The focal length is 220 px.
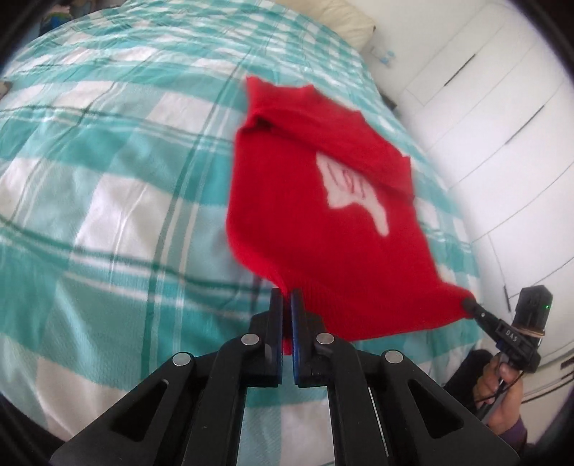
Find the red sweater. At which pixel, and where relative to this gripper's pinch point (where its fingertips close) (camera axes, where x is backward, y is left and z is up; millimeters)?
(323,222), offset (-103, -42, 51)

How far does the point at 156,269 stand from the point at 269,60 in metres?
0.601

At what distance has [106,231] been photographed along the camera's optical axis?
129mm

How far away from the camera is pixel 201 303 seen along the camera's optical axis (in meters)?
0.144

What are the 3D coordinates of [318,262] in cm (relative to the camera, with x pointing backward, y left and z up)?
(-20.5, -3.2, -2.3)

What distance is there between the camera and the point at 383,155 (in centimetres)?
39.2

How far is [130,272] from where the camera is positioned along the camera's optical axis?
12.8 cm

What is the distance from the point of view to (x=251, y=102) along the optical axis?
0.282 meters

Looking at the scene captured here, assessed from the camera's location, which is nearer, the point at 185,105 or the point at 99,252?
the point at 99,252

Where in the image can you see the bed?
[108,179]

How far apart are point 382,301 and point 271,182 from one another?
0.571 feet

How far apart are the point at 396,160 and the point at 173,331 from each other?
486 millimetres

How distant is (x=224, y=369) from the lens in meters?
0.060

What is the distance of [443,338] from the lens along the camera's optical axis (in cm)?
26.3

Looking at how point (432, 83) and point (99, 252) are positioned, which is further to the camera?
point (432, 83)

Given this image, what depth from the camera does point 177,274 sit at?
0.145m

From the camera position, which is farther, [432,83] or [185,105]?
[432,83]

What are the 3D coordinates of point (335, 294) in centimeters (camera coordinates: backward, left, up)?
(-18.2, -4.4, -4.8)

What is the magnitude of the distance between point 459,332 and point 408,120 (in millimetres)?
1863
